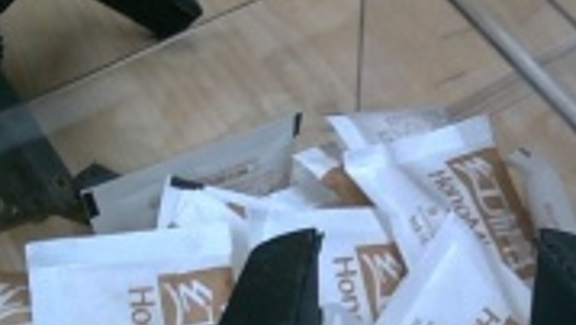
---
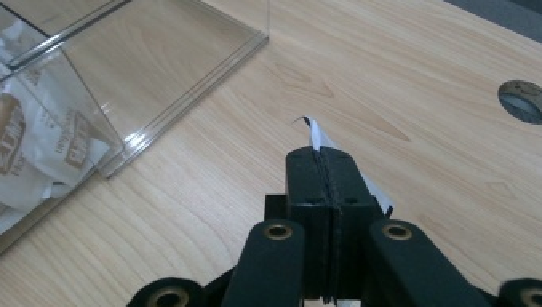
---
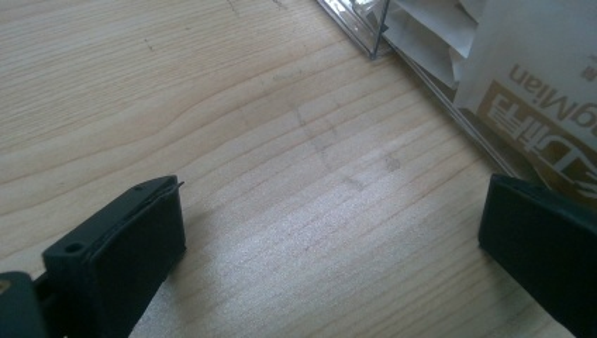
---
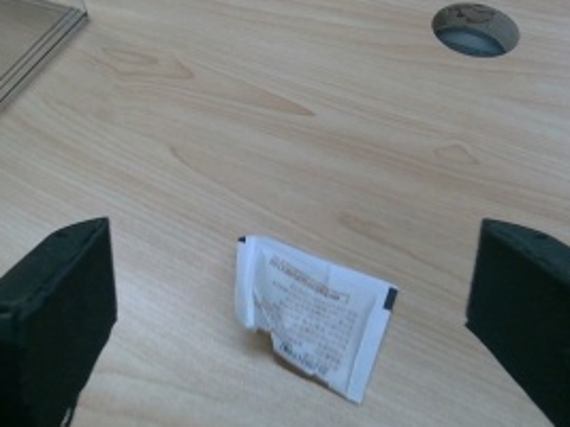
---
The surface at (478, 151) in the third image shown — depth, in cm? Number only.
11.7

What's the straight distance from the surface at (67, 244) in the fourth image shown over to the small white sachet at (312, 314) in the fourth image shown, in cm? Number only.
10.8

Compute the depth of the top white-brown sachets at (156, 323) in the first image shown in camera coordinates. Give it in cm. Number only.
17.1

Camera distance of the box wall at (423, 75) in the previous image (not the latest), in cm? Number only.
12.8

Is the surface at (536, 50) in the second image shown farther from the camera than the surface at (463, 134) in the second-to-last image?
yes

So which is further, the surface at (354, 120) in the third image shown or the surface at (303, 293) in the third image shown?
surface at (354, 120) in the third image shown

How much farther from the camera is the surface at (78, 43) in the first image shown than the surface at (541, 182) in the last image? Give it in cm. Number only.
8.8

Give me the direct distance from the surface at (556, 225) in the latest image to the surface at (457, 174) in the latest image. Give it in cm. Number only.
4.7

